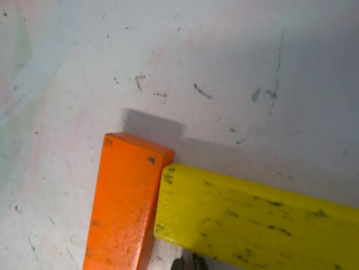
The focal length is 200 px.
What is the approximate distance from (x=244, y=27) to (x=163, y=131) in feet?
0.17

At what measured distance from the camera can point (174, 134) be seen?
93 mm

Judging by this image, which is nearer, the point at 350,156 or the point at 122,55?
the point at 350,156

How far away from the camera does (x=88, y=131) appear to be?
0.11 metres

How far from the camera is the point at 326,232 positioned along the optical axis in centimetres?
6.3

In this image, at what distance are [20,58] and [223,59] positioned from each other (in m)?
0.12

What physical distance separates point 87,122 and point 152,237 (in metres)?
0.07

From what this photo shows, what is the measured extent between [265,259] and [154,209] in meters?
0.05

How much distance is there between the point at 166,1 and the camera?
0.303ft

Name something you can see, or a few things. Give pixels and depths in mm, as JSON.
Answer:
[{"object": "yellow block", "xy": [292, 239], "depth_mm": 66}, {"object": "orange block", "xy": [122, 224], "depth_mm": 87}]

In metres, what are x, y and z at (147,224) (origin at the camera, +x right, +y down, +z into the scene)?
(-0.014, 0.037, 0.084)

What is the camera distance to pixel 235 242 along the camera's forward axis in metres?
0.07

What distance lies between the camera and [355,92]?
7.1 cm

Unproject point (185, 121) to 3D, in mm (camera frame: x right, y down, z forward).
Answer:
(3, -5, 91)

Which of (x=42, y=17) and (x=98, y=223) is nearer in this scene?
(x=98, y=223)

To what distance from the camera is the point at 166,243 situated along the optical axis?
96mm

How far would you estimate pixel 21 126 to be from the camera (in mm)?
125

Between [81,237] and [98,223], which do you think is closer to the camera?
[98,223]
